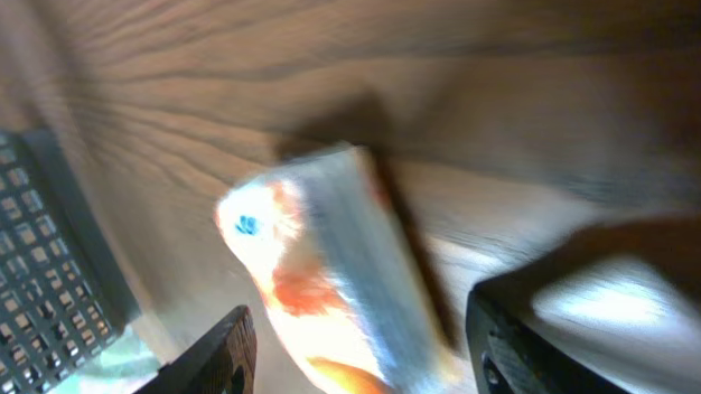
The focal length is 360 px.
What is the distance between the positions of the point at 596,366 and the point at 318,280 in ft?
0.211

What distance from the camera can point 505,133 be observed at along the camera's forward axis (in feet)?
0.236

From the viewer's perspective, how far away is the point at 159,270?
35.3 centimetres

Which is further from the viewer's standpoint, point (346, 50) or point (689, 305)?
point (346, 50)

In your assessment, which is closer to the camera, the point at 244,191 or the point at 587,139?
the point at 587,139

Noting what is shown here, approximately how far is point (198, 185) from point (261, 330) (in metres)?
0.095

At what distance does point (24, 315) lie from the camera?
47.2 cm

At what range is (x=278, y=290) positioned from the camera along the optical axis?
9.8cm

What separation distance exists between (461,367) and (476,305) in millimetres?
33

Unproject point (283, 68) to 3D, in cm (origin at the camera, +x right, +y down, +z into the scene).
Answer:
(-2.0, -3.9, 10.9)

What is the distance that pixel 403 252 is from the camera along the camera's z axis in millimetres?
96

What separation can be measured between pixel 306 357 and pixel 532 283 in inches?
2.52

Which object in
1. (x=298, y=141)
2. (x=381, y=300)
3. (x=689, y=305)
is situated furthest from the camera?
(x=298, y=141)

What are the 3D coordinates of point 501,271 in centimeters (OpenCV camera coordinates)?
(3.5, 1.8, 8.5)

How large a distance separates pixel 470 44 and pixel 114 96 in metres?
0.239

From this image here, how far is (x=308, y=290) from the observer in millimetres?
92

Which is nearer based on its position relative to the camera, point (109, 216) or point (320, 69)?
point (320, 69)

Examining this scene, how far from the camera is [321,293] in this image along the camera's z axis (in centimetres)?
9.0

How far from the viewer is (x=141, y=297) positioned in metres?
0.514

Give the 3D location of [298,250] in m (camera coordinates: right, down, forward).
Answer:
(-0.013, 0.013, 0.088)

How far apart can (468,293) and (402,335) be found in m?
0.020

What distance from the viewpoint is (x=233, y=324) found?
0.247ft

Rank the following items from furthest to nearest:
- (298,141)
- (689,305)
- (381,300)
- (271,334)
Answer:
(271,334) > (298,141) > (381,300) > (689,305)
